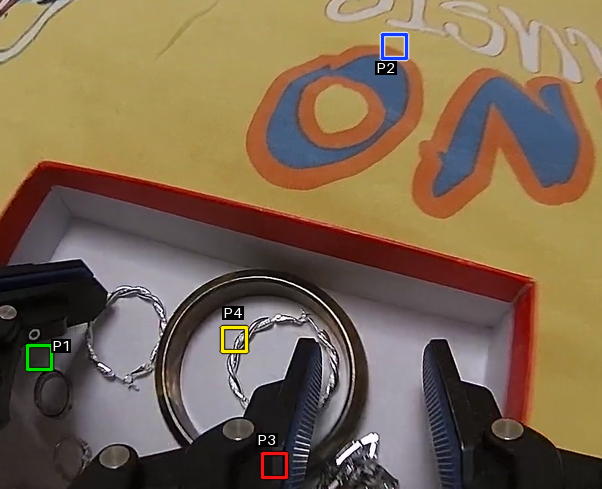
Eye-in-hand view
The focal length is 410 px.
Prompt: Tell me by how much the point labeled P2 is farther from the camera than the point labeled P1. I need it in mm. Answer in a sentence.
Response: Behind the point labeled P1, at a greater camera distance, sits the point labeled P2, by 87mm.

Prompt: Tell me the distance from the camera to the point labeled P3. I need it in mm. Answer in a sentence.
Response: As far as I can tell, the point labeled P3 is 69mm from the camera.

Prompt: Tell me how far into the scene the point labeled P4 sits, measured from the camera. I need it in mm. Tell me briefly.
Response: The depth of the point labeled P4 is 147mm.

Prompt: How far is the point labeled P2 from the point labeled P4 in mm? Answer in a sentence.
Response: Taking depth into account, the point labeled P2 and the point labeled P4 are 199mm apart.

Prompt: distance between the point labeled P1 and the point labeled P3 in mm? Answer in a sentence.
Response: The distance separating the point labeled P1 and the point labeled P3 is roughly 133mm.

